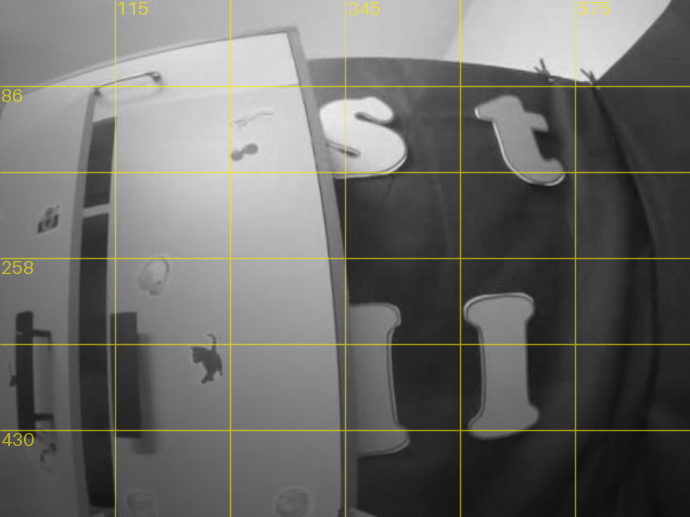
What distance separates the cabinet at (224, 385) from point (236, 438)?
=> About 0.068 metres apart.
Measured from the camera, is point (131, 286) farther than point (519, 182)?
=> No.
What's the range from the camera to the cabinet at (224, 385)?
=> Roughly 0.434 metres from the viewpoint.
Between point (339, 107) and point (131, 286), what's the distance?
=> The distance is about 0.675 metres.
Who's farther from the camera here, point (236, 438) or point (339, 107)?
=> Point (339, 107) is the more distant one.
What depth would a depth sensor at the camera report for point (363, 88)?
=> Maybe 0.946 metres.
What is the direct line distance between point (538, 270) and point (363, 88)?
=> Approximately 0.582 metres.
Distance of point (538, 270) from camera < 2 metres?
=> Yes.
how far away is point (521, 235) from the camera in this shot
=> The depth is 0.881 metres.
